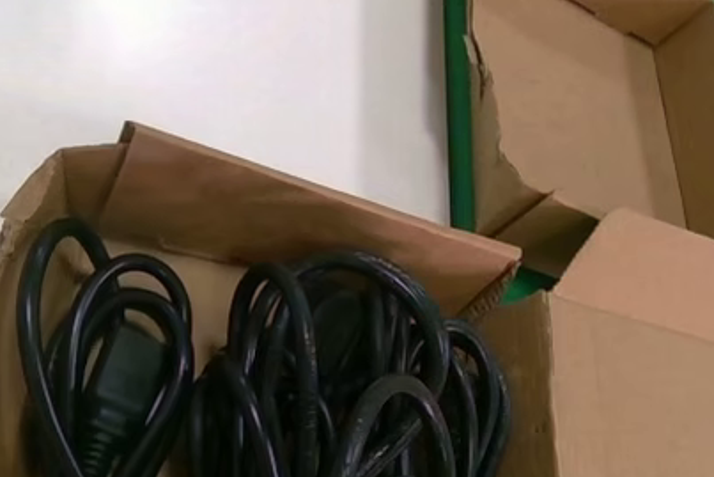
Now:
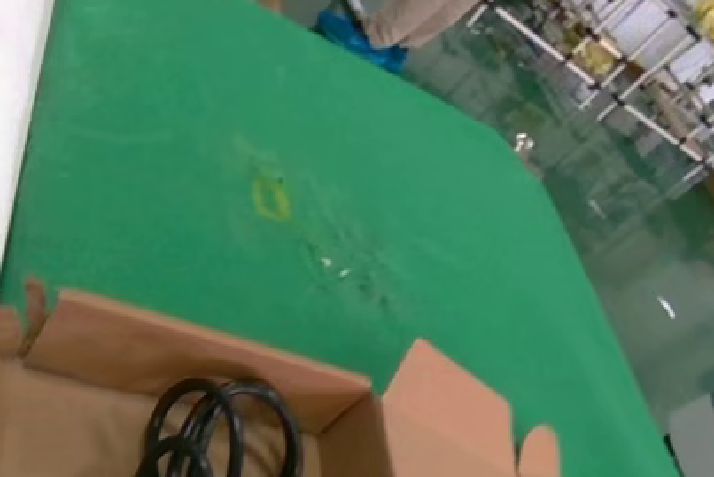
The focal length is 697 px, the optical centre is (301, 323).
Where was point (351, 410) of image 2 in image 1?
[691, 19]
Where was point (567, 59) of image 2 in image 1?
out of view
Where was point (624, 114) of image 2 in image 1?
out of view
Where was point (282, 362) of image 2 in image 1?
out of view
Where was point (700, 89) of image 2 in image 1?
out of view
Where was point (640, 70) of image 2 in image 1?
out of view
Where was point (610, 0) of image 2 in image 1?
out of view
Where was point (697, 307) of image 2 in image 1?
out of view
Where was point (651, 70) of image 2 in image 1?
out of view
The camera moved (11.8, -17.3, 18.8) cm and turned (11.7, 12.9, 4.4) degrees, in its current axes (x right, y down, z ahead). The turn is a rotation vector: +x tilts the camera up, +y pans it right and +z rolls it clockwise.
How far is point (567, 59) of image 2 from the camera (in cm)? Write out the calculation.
Same point in image 1: out of view, so can't triangulate
Estimated depth: about 417.7 cm
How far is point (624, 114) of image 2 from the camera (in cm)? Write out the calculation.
Same point in image 1: out of view, so can't triangulate
Estimated depth: about 480.8 cm
